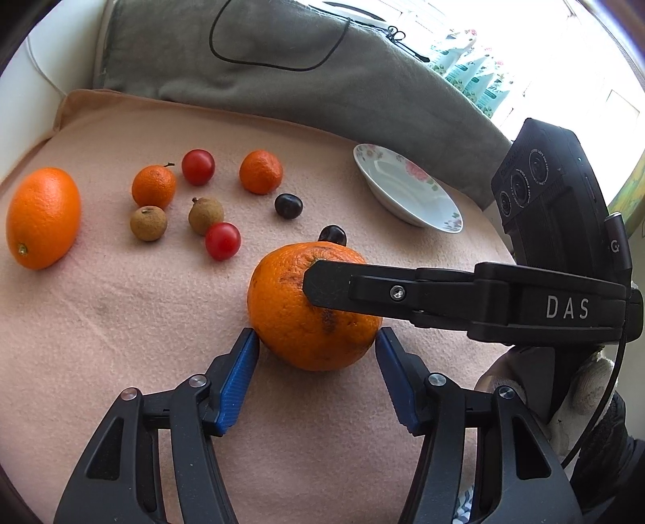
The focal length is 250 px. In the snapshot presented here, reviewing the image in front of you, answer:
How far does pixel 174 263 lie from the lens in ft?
0.46

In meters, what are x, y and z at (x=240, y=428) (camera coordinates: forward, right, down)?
(0.098, -0.038, 0.079)

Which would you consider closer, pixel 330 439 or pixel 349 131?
pixel 330 439

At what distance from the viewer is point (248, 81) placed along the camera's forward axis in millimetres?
244

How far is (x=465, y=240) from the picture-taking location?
0.34 meters

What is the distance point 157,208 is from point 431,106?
0.39 m

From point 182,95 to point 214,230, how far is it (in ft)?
0.84

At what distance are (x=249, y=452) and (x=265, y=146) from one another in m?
0.29

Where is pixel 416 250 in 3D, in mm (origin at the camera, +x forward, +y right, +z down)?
(260, 110, -19)

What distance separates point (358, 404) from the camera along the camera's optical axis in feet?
0.42

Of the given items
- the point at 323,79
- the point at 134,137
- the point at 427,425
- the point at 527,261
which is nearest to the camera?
the point at 427,425

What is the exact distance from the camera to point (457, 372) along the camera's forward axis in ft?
0.57

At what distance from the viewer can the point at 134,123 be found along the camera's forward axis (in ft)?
0.67

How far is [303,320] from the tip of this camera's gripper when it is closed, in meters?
0.03

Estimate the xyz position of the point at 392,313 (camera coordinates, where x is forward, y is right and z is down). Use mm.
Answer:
(80, 25, 15)

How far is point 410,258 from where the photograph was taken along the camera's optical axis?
0.805 feet

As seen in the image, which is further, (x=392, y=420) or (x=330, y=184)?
(x=330, y=184)

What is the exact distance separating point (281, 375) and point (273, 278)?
0.184ft

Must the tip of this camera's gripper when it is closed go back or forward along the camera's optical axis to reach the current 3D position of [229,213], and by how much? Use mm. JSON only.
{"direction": "forward", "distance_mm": 56}

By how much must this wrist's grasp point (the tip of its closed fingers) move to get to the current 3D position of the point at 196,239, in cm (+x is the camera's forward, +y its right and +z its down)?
(2.8, -8.5, -5.5)

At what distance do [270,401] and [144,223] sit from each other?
13.3 cm

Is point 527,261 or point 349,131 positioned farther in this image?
point 349,131

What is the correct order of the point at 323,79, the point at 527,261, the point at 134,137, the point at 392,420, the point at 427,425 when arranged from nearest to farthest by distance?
the point at 427,425 < the point at 527,261 < the point at 392,420 < the point at 134,137 < the point at 323,79

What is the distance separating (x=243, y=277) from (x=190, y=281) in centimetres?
3.6

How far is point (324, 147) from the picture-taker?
0.32 meters

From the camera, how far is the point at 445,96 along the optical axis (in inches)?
11.07

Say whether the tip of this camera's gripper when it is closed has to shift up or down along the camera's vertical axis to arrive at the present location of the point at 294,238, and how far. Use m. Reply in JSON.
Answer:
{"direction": "up", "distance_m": 0.059}
